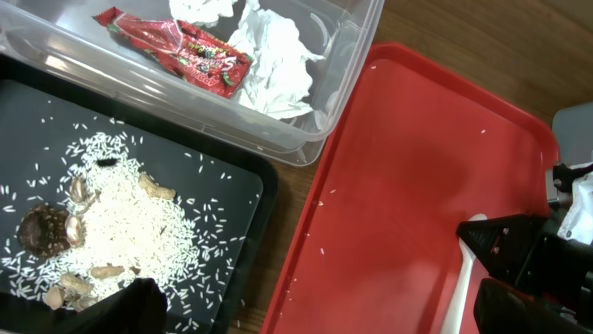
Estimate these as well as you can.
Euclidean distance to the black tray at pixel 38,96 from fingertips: 32.5 centimetres
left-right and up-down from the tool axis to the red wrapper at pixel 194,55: 11.7 centimetres left, then 4.5 centimetres up
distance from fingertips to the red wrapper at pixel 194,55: 28.0 centimetres
